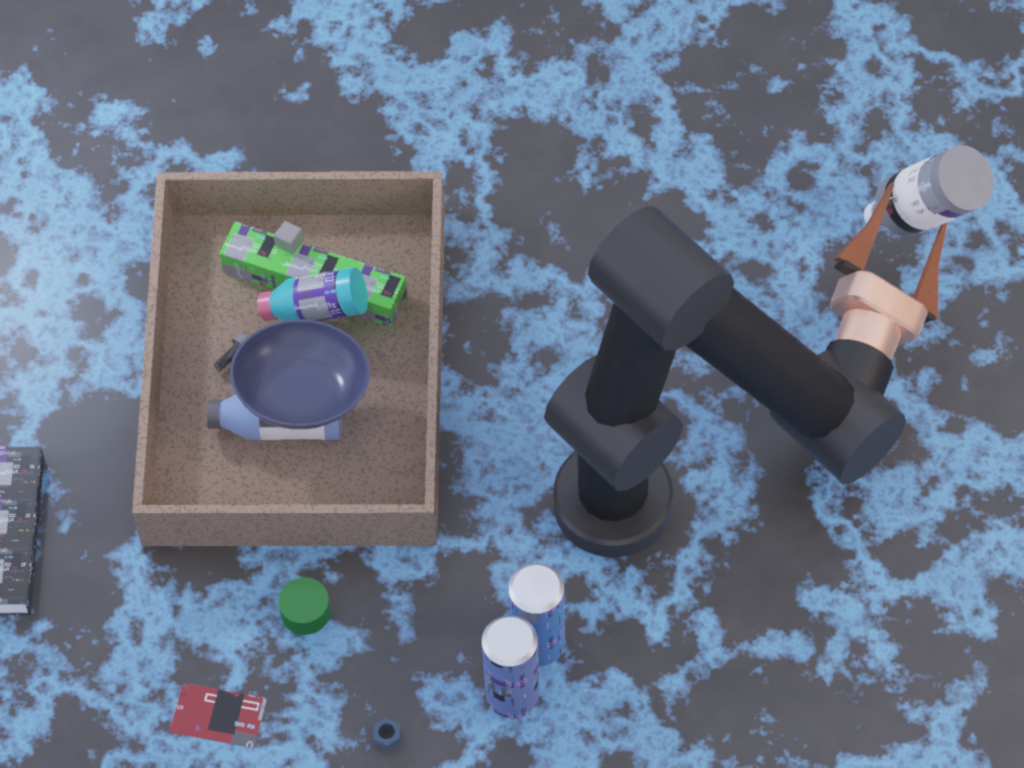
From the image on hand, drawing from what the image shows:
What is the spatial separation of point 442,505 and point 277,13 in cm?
63.9

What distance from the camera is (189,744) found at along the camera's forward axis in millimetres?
3313

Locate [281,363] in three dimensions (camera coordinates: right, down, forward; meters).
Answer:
(-0.236, -0.021, 3.451)

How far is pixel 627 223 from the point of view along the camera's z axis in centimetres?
308.5

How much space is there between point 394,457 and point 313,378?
11.6 cm

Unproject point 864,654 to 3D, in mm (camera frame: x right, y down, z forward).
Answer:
(349, 268, 3342)

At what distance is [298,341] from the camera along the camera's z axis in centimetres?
345.6

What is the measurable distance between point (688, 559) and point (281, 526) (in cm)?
41.0

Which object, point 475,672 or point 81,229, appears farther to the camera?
point 81,229

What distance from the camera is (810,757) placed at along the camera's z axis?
3291mm

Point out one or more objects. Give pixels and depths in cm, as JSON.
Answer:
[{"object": "bottle", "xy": [316, 297], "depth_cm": 346.5}, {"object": "cylinder", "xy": [304, 606], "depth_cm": 335.0}]

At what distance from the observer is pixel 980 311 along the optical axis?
3527mm

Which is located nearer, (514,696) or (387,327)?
(514,696)

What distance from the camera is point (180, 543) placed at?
341.2 centimetres

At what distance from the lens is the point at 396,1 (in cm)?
373.5

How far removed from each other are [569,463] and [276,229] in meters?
0.433

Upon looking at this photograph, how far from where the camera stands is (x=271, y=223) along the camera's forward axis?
11.798 ft
